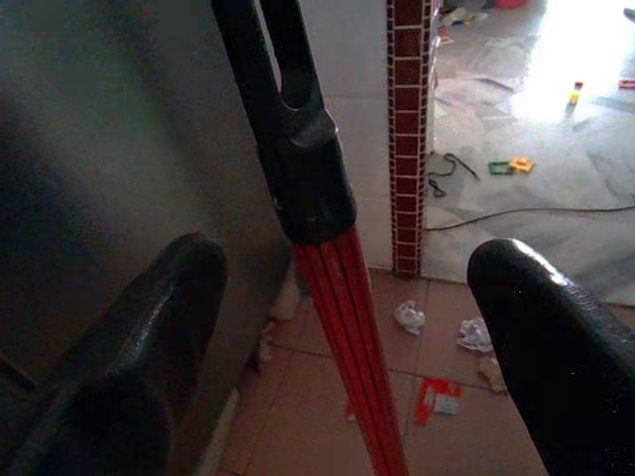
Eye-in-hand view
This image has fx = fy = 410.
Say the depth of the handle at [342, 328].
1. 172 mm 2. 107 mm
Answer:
2
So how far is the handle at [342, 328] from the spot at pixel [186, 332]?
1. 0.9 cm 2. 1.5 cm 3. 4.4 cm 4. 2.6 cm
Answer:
3
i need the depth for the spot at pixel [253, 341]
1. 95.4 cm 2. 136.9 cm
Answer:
1
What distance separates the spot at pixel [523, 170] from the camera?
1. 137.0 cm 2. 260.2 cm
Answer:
1
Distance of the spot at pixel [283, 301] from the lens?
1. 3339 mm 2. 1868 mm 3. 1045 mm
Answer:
3
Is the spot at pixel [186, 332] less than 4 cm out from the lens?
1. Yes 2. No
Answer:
2
